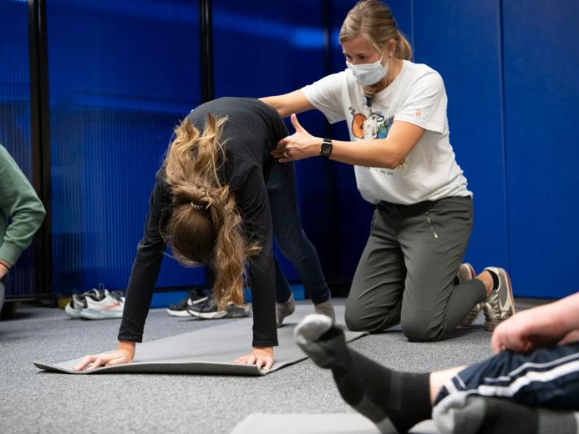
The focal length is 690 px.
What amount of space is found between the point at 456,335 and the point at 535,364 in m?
1.36

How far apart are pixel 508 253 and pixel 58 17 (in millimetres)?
2662

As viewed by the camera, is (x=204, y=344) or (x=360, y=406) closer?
(x=360, y=406)

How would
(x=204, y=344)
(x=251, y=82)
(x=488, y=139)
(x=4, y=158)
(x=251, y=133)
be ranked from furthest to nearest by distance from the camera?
(x=251, y=82)
(x=488, y=139)
(x=4, y=158)
(x=204, y=344)
(x=251, y=133)

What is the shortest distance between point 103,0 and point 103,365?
105 inches

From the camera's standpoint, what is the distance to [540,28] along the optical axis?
307cm

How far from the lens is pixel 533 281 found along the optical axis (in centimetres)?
313

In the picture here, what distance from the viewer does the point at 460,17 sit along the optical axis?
347 cm

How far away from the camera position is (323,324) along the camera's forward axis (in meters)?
0.97

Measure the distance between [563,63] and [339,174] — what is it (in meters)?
1.62

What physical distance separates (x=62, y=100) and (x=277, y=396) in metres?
2.83

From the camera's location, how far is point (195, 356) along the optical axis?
1.89 m

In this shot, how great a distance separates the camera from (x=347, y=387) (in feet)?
3.25

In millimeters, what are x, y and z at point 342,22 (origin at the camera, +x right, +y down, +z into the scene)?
(320, -1185, 4162)

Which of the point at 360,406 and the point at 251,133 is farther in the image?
the point at 251,133

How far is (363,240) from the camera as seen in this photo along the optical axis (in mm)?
4153

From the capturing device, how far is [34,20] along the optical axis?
3693 mm

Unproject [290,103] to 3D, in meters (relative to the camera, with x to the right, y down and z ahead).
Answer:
(0.00, -0.39, 2.35)

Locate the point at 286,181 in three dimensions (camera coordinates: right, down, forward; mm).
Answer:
(-11, -113, 2188)

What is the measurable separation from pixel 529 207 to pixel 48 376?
227cm

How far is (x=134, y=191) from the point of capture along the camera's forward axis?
387 cm

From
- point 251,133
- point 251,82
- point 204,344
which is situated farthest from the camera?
point 251,82
